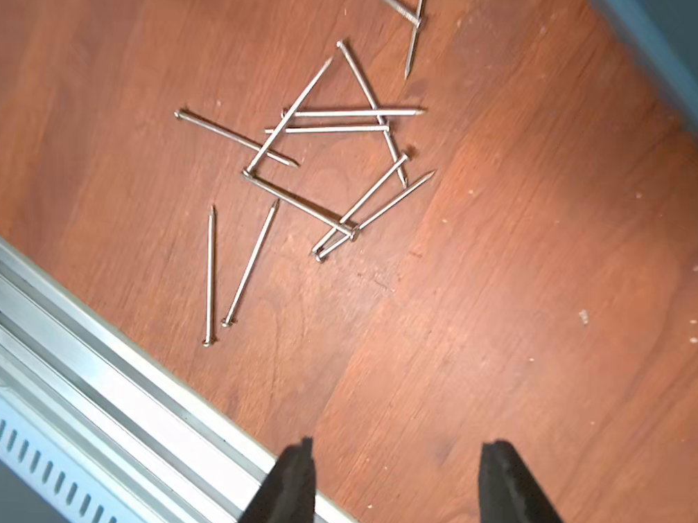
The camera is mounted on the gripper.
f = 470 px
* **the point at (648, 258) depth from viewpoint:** 189 millimetres.
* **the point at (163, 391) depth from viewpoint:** 298 millimetres.
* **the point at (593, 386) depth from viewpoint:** 209 millimetres.
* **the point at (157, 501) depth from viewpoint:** 309 millimetres.
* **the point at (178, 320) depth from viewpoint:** 285 millimetres.
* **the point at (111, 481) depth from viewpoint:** 318 millimetres.
